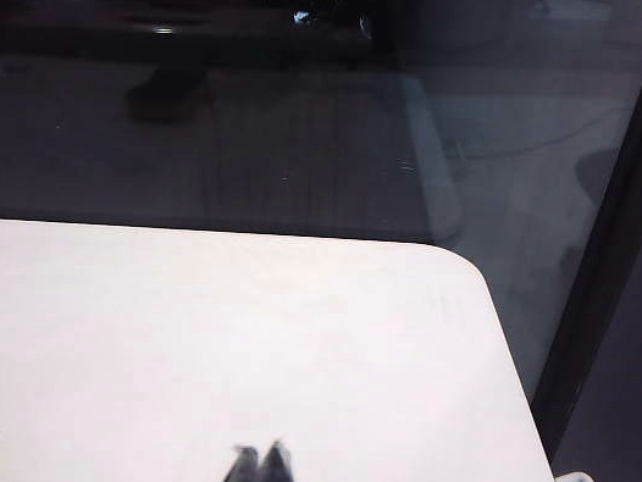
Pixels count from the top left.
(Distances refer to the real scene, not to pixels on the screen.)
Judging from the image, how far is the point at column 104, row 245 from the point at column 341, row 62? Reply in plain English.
Around 23.6 cm.
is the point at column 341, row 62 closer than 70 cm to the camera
yes
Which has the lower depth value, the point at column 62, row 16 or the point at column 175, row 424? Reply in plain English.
Going with the point at column 175, row 424.
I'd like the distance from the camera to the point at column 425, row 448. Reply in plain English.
The camera is 29.8 cm from the point at column 425, row 448.
